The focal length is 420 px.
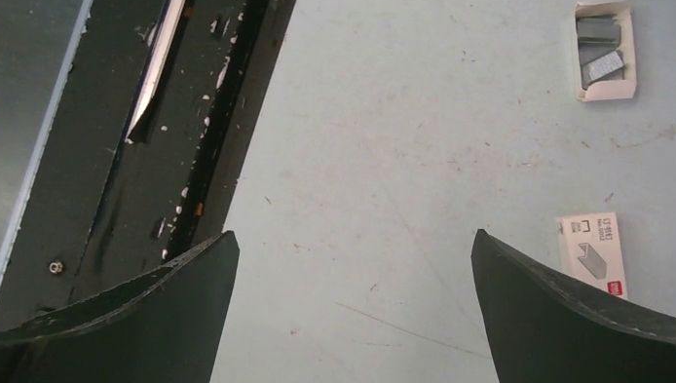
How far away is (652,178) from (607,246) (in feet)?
0.193

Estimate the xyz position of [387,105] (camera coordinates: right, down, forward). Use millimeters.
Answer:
(34, -59, 290)

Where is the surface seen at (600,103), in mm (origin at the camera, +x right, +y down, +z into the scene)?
(172, -58, 267)

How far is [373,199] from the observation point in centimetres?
28.7

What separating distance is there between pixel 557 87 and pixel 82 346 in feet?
0.958

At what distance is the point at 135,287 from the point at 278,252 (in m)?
0.200

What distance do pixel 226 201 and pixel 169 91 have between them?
0.093 m

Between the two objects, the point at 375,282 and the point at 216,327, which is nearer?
the point at 216,327

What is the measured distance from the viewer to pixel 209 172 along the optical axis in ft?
1.024

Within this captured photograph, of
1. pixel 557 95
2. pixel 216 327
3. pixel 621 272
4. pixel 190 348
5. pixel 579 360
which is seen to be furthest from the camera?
pixel 557 95

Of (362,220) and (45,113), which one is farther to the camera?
(45,113)

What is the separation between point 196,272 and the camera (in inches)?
4.45

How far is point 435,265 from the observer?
0.907ft

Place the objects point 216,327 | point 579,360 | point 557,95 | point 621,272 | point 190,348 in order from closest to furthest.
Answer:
point 579,360 < point 190,348 < point 216,327 < point 621,272 < point 557,95

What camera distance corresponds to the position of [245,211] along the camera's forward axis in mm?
301

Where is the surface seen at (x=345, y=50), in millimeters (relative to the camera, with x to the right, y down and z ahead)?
(5, -100, 298)

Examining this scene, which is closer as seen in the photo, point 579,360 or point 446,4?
point 579,360

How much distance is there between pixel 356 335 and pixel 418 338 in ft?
0.137

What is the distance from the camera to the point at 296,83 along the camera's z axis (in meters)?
0.302

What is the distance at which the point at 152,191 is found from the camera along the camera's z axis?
311mm

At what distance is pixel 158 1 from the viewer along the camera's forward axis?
317 millimetres

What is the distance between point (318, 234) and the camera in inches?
11.47

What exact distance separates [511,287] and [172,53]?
0.297 meters
